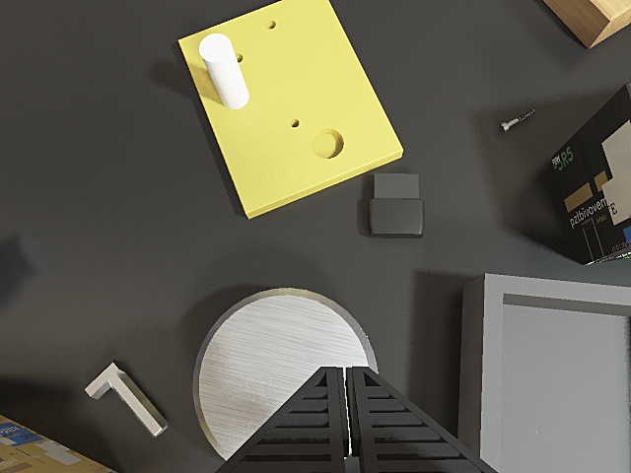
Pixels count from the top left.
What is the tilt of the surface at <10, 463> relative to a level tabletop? Around 90 degrees
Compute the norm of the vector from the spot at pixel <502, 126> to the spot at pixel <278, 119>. Around 126mm
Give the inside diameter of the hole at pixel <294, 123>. Around 5mm
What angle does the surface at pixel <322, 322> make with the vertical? Around 90 degrees
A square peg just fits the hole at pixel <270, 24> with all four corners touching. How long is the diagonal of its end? Around 6mm
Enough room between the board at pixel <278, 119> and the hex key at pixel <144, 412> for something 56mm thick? Yes
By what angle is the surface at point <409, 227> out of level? Around 3 degrees
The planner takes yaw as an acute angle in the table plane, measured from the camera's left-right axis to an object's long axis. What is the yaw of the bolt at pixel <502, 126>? Around 29 degrees
